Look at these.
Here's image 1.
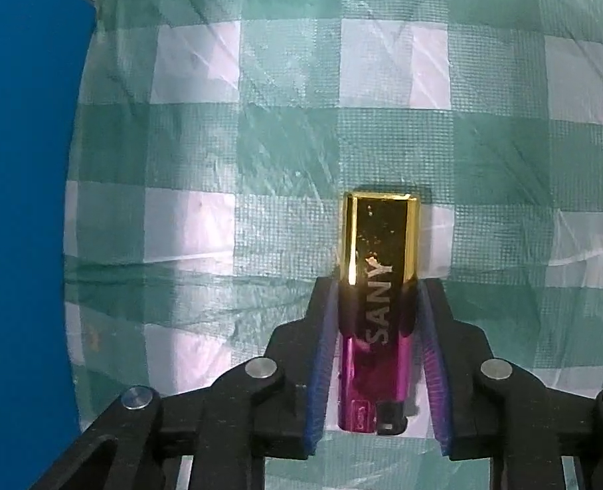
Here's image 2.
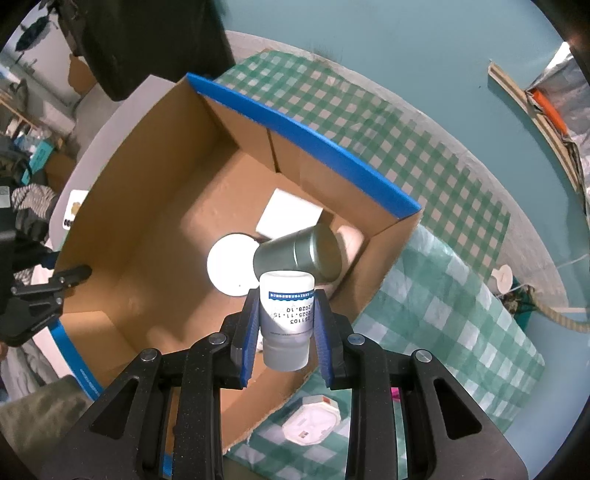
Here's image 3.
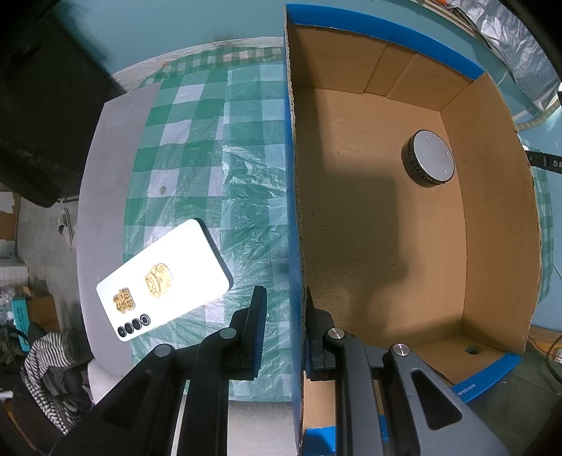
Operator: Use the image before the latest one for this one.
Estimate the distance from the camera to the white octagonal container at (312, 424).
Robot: 7.1 inches
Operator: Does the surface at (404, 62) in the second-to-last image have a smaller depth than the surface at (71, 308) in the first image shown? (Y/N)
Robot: N
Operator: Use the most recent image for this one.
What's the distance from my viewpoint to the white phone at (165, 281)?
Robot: 7.1 inches
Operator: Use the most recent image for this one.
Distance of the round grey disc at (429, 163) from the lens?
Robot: 6.5 inches
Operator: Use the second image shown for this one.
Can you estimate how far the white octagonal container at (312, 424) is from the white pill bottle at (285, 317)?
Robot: 7.1 inches
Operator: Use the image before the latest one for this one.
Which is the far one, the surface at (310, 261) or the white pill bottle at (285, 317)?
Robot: The surface at (310, 261)
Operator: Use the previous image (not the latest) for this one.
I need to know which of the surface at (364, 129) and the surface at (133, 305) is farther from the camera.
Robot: The surface at (364, 129)
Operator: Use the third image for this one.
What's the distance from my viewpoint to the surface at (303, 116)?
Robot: 7.7 inches
